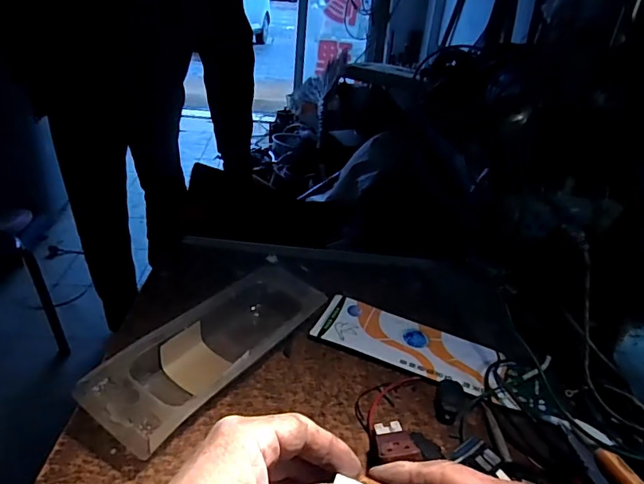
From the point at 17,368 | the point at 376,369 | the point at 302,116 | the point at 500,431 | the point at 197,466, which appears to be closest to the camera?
the point at 197,466

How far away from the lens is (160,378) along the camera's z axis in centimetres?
44.8

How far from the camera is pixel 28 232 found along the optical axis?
6.982ft

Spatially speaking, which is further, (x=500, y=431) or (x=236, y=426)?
(x=500, y=431)

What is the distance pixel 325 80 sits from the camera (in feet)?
8.72

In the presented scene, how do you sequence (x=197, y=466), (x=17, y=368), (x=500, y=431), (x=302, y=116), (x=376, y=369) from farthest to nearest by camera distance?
(x=302, y=116) → (x=17, y=368) → (x=376, y=369) → (x=500, y=431) → (x=197, y=466)

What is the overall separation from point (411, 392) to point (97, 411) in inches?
10.94

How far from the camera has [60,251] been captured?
212.1 centimetres

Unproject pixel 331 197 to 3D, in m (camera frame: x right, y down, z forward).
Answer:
(0.036, -0.171, 1.867)

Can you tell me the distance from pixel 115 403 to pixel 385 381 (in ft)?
0.81

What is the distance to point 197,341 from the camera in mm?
486

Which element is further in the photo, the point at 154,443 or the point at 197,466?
the point at 154,443

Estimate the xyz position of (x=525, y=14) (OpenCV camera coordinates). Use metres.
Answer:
(0.895, -0.998, 2.154)

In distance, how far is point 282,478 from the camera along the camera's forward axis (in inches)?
11.72

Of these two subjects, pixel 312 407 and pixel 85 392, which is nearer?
pixel 85 392

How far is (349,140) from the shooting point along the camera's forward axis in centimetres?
224.1

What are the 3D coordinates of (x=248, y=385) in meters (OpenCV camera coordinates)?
(-0.068, 0.134, 0.461)

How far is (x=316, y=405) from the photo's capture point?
1.478ft

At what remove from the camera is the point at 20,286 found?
1.84m

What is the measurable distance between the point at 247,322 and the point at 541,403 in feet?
1.00

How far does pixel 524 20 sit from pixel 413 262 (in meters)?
1.97

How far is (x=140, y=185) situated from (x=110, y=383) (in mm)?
1419

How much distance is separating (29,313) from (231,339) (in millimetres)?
1664
